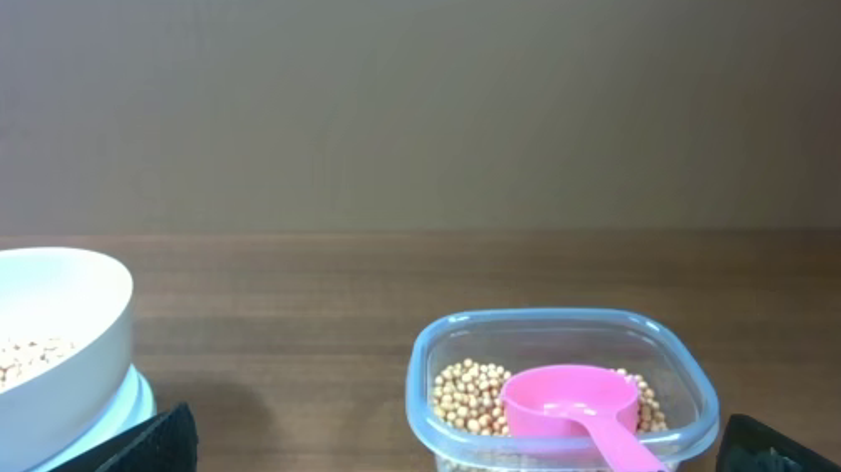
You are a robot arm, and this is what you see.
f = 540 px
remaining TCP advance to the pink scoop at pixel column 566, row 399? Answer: Roughly 7.3 inches
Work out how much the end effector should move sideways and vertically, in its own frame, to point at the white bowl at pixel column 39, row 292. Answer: 10.8 inches to the left, 4.1 inches down
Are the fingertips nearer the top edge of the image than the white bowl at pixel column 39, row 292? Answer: No
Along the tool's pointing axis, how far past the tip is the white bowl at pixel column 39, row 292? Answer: Roughly 9.0 inches
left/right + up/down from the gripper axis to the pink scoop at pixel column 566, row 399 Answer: 2.5 inches to the right, 5.9 inches down
